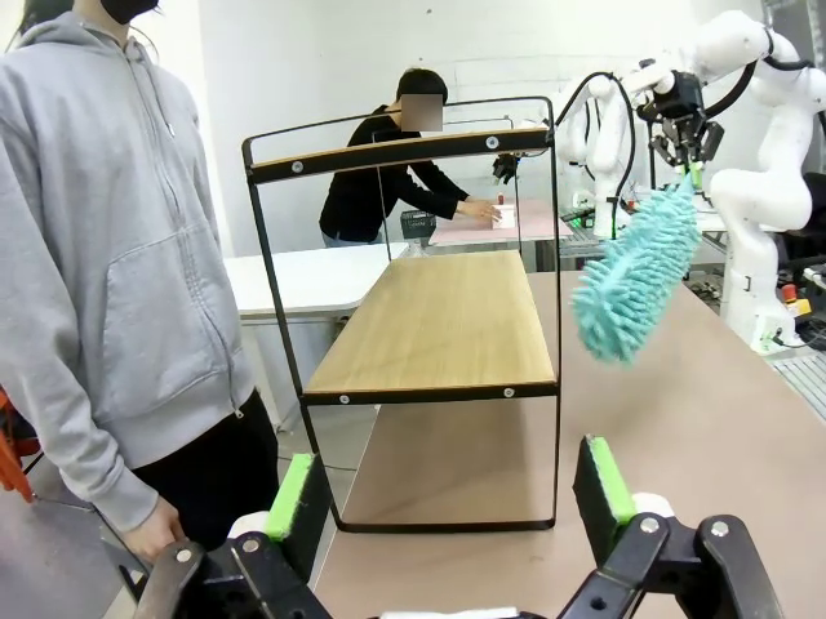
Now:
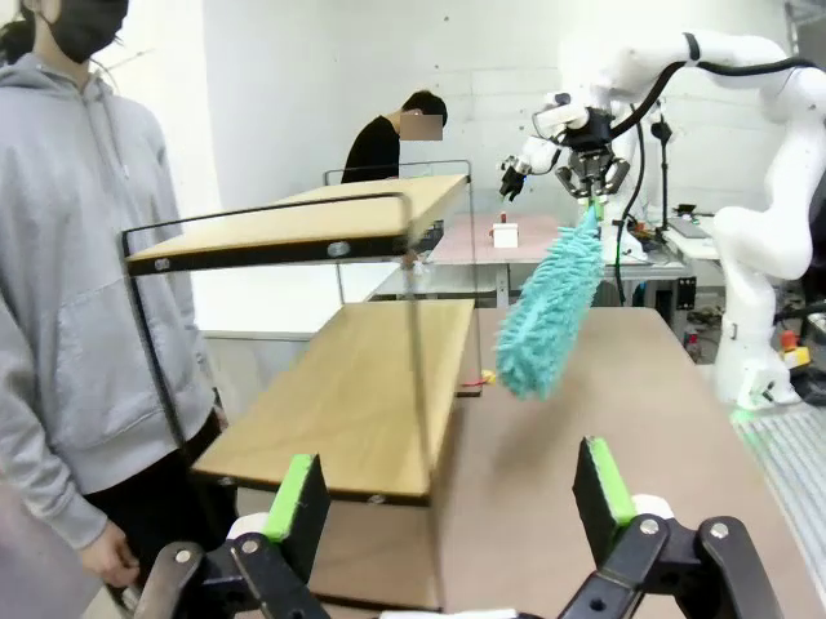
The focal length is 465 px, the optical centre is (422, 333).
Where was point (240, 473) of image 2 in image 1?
[358, 389]
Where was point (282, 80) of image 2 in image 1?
[270, 75]
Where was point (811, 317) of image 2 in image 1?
[806, 274]
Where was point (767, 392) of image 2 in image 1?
[776, 338]
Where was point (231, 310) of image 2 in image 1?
[245, 295]
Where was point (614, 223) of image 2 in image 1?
[609, 200]
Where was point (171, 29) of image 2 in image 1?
[163, 24]
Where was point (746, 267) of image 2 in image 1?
[752, 224]
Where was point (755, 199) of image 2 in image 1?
hidden
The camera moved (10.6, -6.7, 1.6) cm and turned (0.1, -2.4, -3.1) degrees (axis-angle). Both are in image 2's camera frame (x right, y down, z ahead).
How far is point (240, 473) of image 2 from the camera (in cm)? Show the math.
In image 1: (358, 389)
Lens distortion: too large to triangulate
Estimated depth ≈ 34.2 cm
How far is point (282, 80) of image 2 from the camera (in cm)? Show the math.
In image 1: (270, 75)
Lens distortion: too large to triangulate
Estimated depth ≈ 215.8 cm
